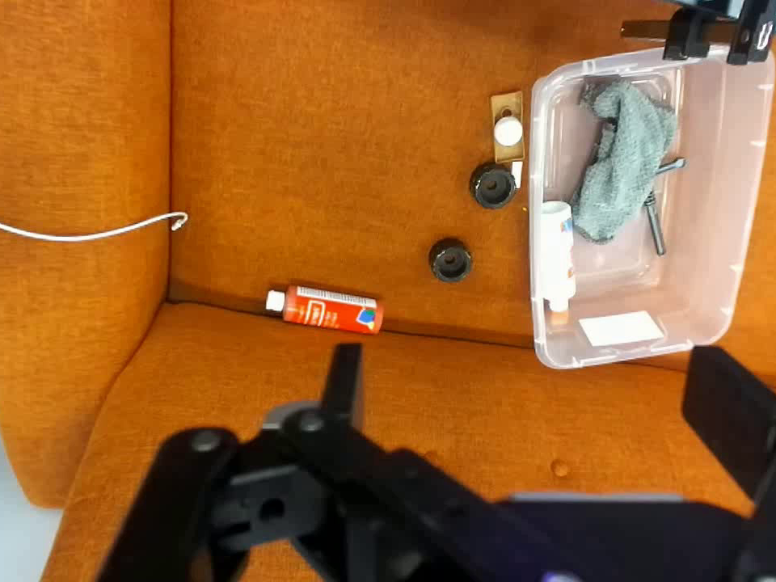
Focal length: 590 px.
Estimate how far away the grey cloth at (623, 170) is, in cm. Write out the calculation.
Real span ≈ 19.9 cm
Opposite edges: (618, 231), (631, 84)
Apparent span = √((631 - 618)² + (231 - 84)²) = 148 px
Depth = focal length × real span / apparent span = 590 × 19.9 / 148 = 79.3 cm
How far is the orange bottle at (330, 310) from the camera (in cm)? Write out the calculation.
Real span ≈ 17.4 cm
Opposite edges: (267, 299), (383, 319)
Apparent span = √((383 - 267)² + (319 - 299)²) = 118 px
Depth = focal length × real span / apparent span = 590 × 17.4 / 118 = 87.0 cm
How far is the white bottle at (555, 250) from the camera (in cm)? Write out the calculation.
Real span ≈ 15.1 cm
Opposite edges: (553, 201), (558, 311)
Apparent span = √((558 - 553)² + (311 - 201)²) = 110 px
Depth = focal length × real span / apparent span = 590 × 15.1 / 110 = 81.0 cm
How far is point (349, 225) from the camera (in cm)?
84.0
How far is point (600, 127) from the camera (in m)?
0.803
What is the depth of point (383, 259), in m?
0.869
